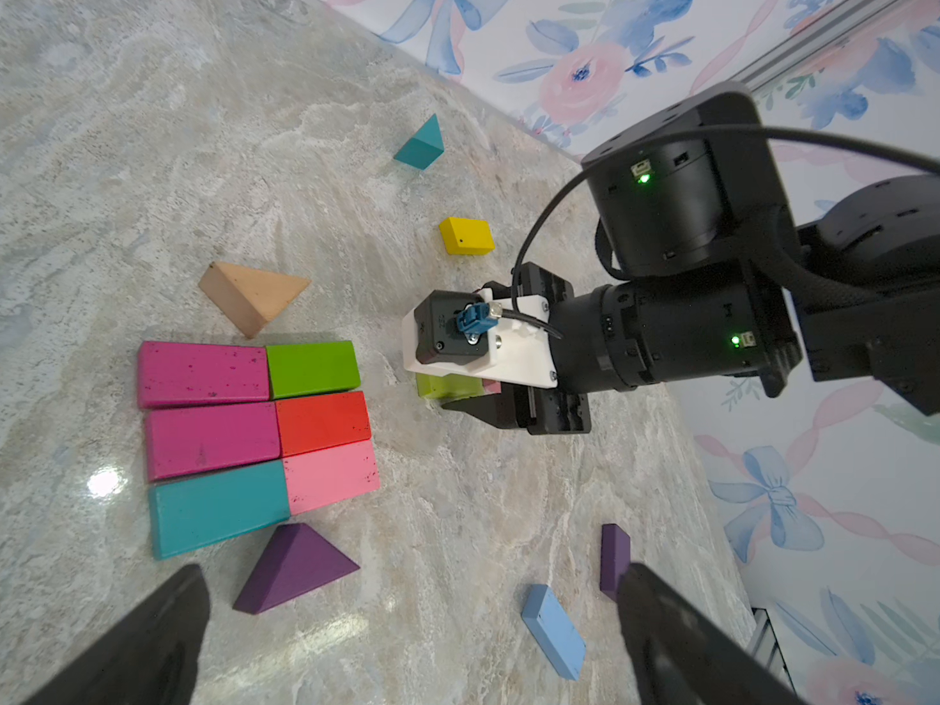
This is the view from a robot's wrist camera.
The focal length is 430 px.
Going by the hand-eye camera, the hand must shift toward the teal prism up.
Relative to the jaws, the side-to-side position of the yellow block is 0.05 m to the right.
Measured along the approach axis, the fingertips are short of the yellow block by 0.34 m.
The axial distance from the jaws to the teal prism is 0.36 m.
